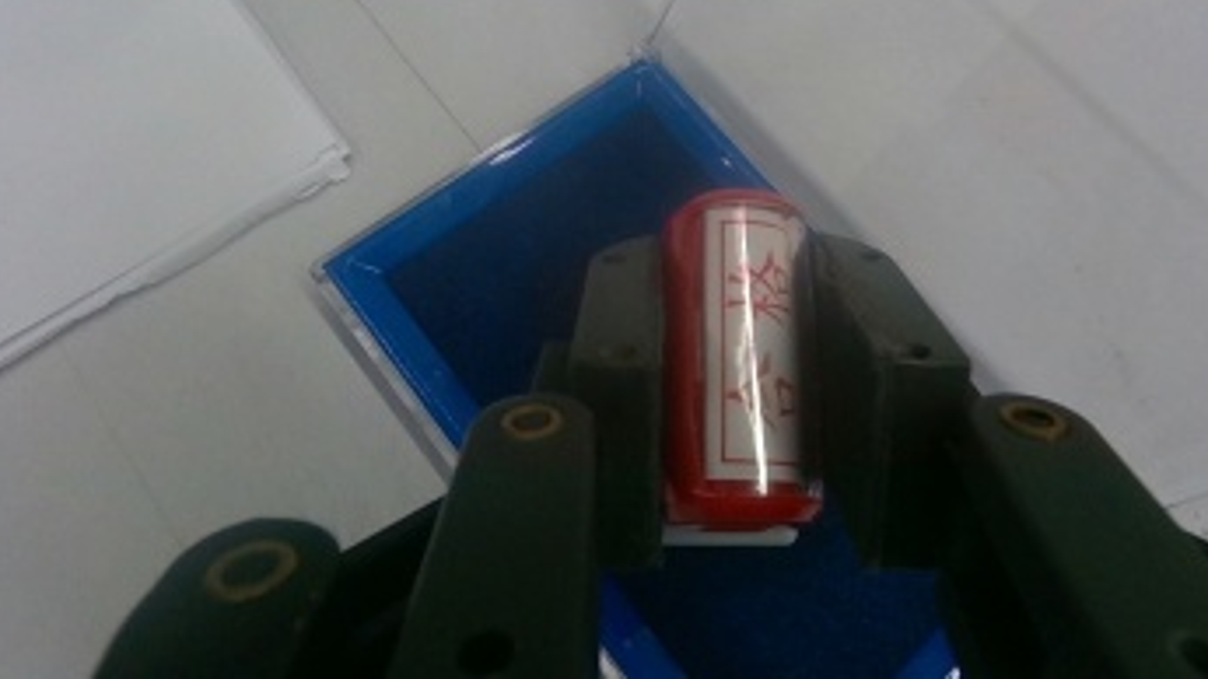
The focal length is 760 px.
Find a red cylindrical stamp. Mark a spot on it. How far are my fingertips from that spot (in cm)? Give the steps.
Where the fingertips would meet: pixel (727, 302), depth ≈ 11.2 cm
Red cylindrical stamp: pixel (744, 488), depth ≈ 8.5 cm
Ahead = object depth − fingertip depth = 8.5 − 11.2 = -2.7 cm
Right of the fingertips ≈ 0.0 cm
Down from the fingertips ≈ 1.9 cm
Total distance = √(ahead² + right² + down²) = √((-2.7)² + 0.0² + 1.9²) = 3.3 cm
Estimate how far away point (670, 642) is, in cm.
13.0
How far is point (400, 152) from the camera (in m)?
0.173
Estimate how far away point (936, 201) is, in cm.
18.4
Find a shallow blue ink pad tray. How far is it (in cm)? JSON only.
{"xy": [449, 285], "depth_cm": 14.7}
